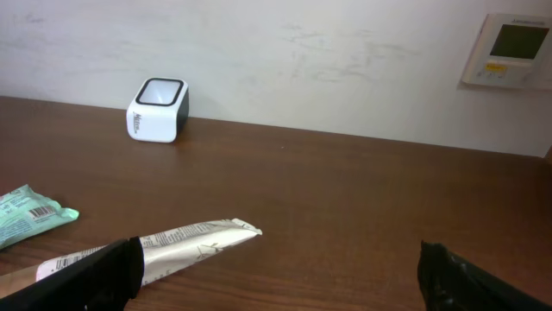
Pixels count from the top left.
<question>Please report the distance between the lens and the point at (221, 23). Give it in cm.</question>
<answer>54.6</answer>
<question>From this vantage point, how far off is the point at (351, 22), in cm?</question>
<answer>52.5</answer>
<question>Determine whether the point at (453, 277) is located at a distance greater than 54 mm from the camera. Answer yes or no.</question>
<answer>Yes</answer>
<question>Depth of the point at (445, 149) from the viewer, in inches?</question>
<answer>23.9</answer>
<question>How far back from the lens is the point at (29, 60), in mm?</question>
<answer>614</answer>
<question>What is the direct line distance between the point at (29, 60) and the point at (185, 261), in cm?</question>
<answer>65.8</answer>
